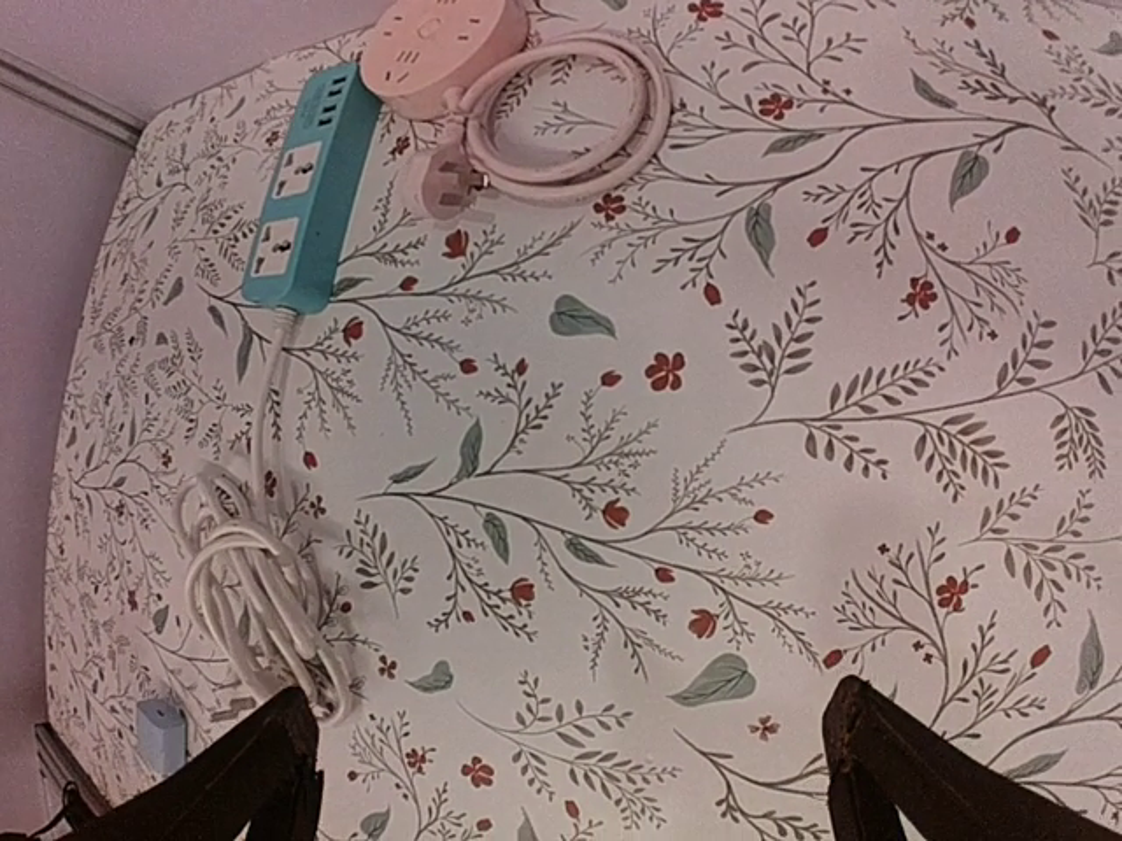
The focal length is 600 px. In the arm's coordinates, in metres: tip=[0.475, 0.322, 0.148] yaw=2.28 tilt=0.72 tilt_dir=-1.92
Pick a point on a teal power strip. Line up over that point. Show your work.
Teal power strip: pixel (309, 202)
Spot straight below the gripper: (711, 611)
Gap right in the image: about -0.193 m
Gap up in the image: about 0.209 m
Image right, in the arm's axes = (cos(yaw), sin(yaw)) = (cos(2.28), sin(2.28)) = (-0.651, 0.759)
Image up, in the arm's axes = (-sin(yaw), cos(yaw)) = (-0.759, -0.651)
Move = gap right * image right + gap up * image up = -0.193 * (-0.651, 0.759) + 0.209 * (-0.759, -0.651) = (-0.033, -0.283) m
Goal = tip + move = (0.475, 0.322) + (-0.033, -0.283) = (0.442, 0.039) m
Distance to move = sqrt((-0.033)^2 + (-0.283)^2) = 0.285 m
Lined up already (within 0.02 m)? 0.285 >= 0.02, so no
